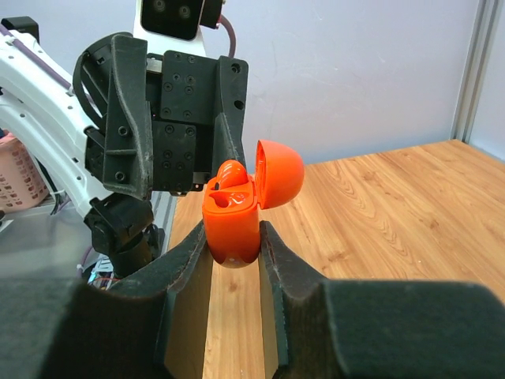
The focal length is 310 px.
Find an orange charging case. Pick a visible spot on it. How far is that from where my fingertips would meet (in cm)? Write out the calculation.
Where the fingertips would meet: at (236, 228), depth ≈ 14.9 cm
Orange charging case: at (233, 195), depth ≈ 11.9 cm
Ahead = object depth − fingertip depth = 11.9 − 14.9 = -3.0 cm
Right of the fingertips ≈ 0.0 cm
Down from the fingertips ≈ -1.6 cm
Distance = √(ahead² + right² + down²) = √((-3.0)² + 0.0² + (-1.6)²) = 3.4 cm
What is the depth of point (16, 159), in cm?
70.4
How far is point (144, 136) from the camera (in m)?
0.16
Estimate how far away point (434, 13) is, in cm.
65.3
